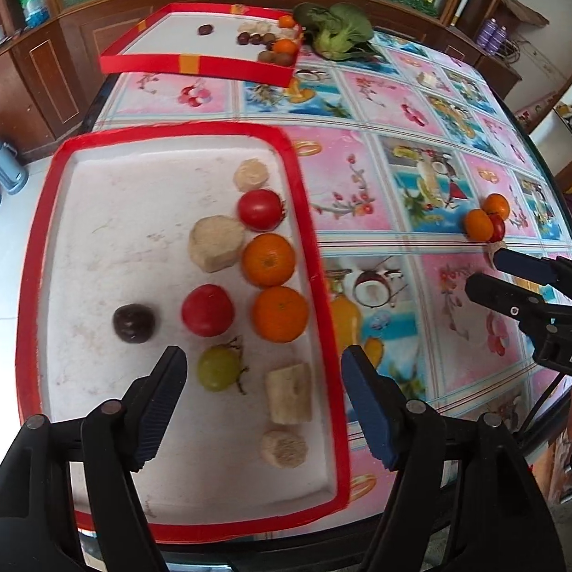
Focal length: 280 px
Compare the red-rimmed tray @ [94, 251] with the red tomato @ [207, 311]: which one is closer to the camera? I'd say the red tomato.
Before I do anything, I need to know how wide the red tomato @ [207, 311] is. That'd be about 3.2 cm.
